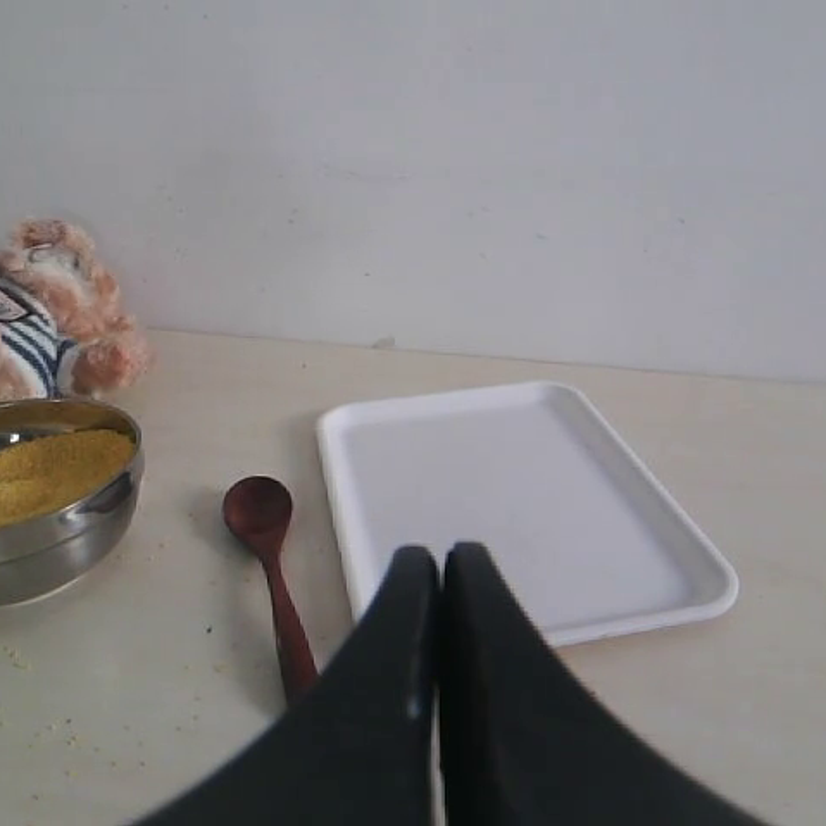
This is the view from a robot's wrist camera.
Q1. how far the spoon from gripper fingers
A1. 402 millimetres

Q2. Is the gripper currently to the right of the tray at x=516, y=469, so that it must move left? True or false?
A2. false

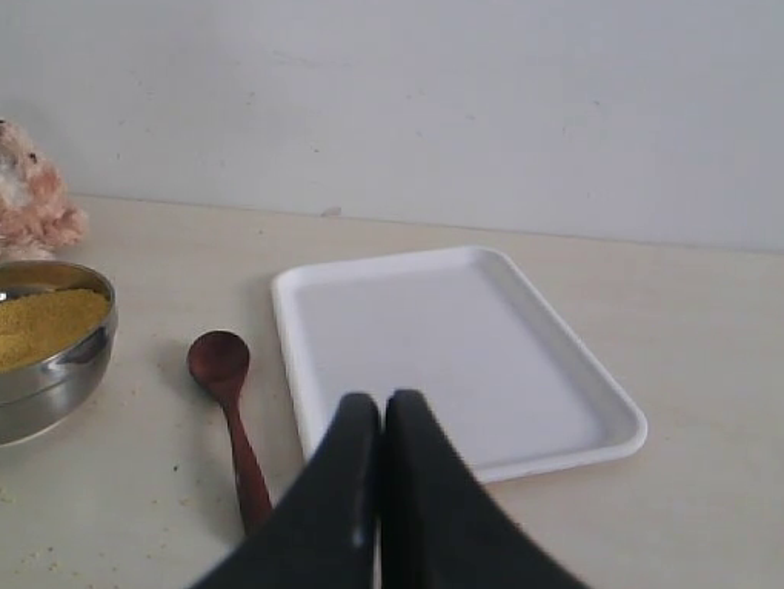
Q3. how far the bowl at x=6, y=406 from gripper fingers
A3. 353 millimetres

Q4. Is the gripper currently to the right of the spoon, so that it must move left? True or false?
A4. true

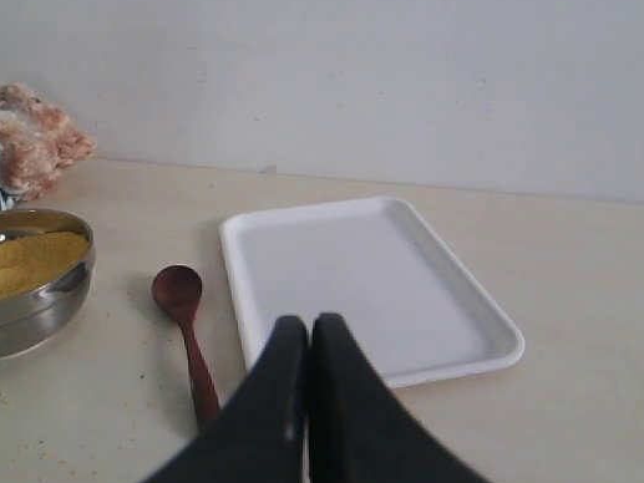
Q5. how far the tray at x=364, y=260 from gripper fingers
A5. 443 millimetres

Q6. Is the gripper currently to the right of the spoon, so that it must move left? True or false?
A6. true

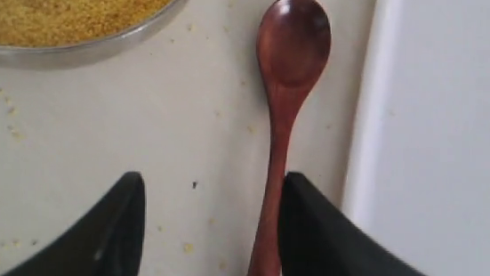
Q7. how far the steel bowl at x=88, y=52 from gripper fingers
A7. 74 millimetres

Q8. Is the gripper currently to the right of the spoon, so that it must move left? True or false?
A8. false

